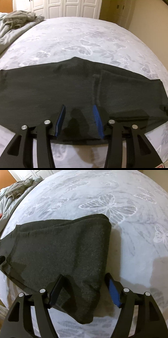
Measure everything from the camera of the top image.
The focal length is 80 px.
<question>Compute the depth of the butterfly-print bedspread @ (79, 38) in camera coordinates.
A) 241 mm
B) 104 mm
C) 158 mm
D) 367 mm</question>
<answer>D</answer>
<question>camera to point (70, 57) distance pls
A) 259 mm
B) 165 mm</question>
<answer>A</answer>
<question>What's the camera's distance to point (21, 81)?
A) 168 mm
B) 303 mm</question>
<answer>A</answer>
<question>how much deeper in the frame is point (69, 81) than point (92, 102)
A) 26 mm
B) 108 mm
C) 53 mm</question>
<answer>A</answer>
<question>Give the depth of point (85, 49) relative to the camera.
A) 300 mm
B) 620 mm</question>
<answer>A</answer>
<question>Quick one: depth of point (29, 47)?
A) 145 mm
B) 34 mm
C) 297 mm
D) 71 mm</question>
<answer>C</answer>
<question>how far apart point (21, 81) and the butterfly-print bedspread @ (79, 38)
A) 333 mm
B) 234 mm</question>
<answer>A</answer>
<question>Point (92, 102) is how far from point (85, 49)?
A) 226 mm
B) 1009 mm
C) 2134 mm
D) 477 mm</question>
<answer>A</answer>
